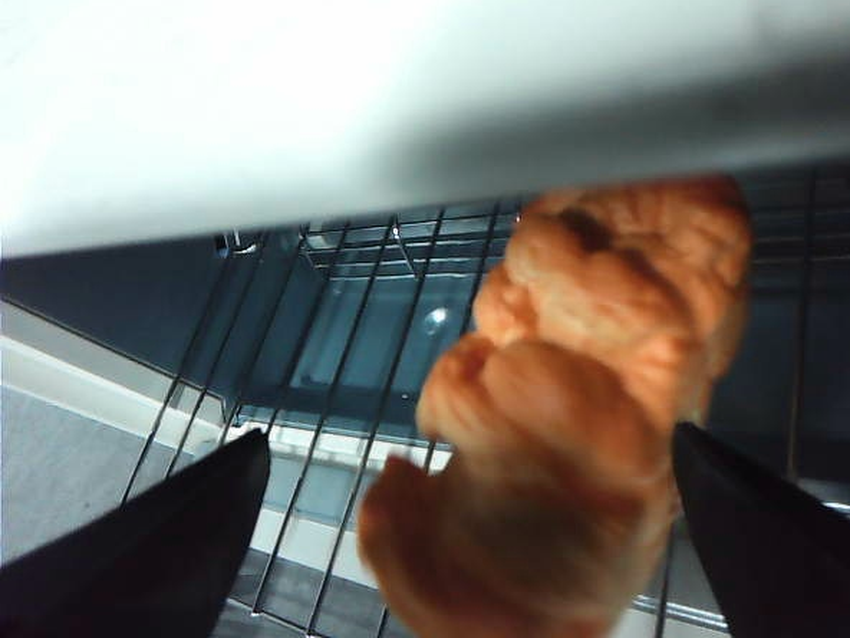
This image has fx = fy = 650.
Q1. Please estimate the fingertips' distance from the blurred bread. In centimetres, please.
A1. 2.0 cm.

